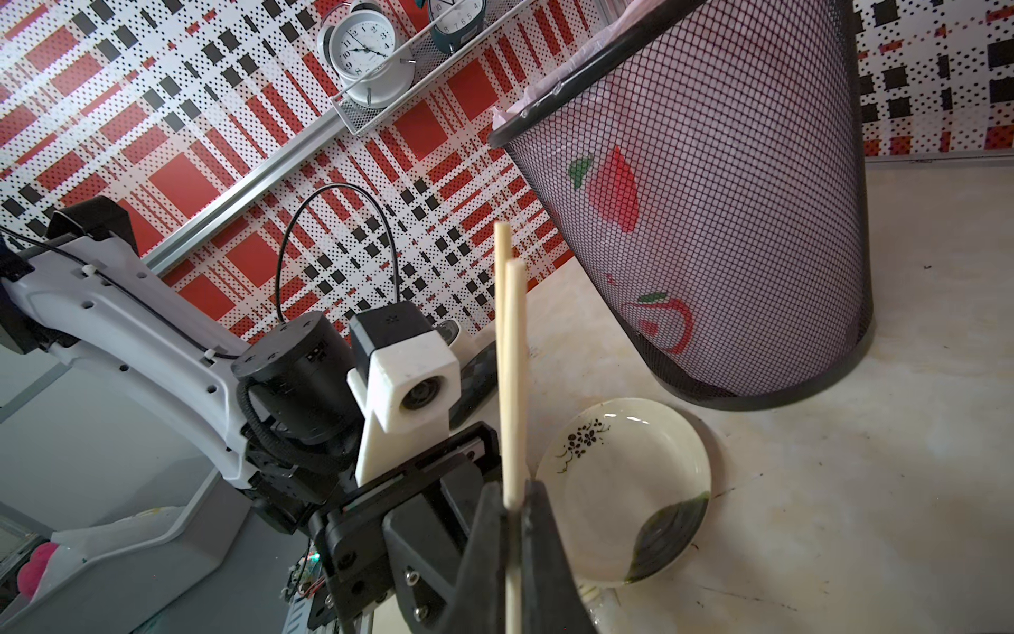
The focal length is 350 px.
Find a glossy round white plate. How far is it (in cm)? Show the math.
Position in the image: (625, 469)
Endpoints: (598, 404), (661, 570)
Size in pixels = sqrt((661 - 598)^2 + (570 - 404)^2) = 178 px
Physical size: about 14.6 cm
Depth = focal length * physical size / size in pixels = 350 * 14.6 / 178 = 28.7 cm
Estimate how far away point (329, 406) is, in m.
0.228
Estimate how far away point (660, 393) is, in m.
0.350
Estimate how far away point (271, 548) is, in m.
0.548
